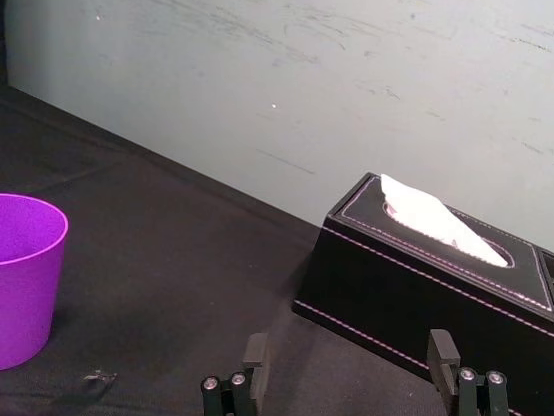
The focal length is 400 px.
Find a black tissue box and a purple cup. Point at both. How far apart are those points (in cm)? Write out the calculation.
Black tissue box: pixel (440, 284), depth ≈ 27.2 cm
Purple cup: pixel (25, 274), depth ≈ 18.3 cm
Difference across the image ≈ 22.1 cm
Depth difference = 27.2 - 18.3 = 8.9 cm
Total distance = √(difference across the image² + depth difference²) = √(22.1² + 8.9²) = 23.8 cm
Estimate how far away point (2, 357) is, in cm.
20.6
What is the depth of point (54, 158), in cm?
40.9
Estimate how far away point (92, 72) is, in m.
0.80
